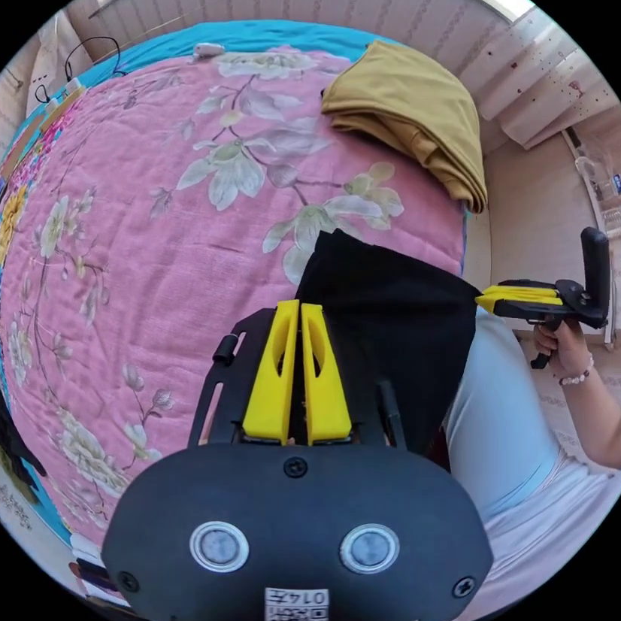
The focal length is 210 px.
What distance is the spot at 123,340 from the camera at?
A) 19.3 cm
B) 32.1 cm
A)
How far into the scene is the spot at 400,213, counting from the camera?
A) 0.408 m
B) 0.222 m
B)
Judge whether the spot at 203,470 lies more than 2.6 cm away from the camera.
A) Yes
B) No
A)
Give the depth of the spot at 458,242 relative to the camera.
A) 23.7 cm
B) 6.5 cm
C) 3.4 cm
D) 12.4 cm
A)
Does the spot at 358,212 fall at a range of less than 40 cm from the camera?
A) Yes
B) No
A)
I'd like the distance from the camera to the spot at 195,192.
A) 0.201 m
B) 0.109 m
A)
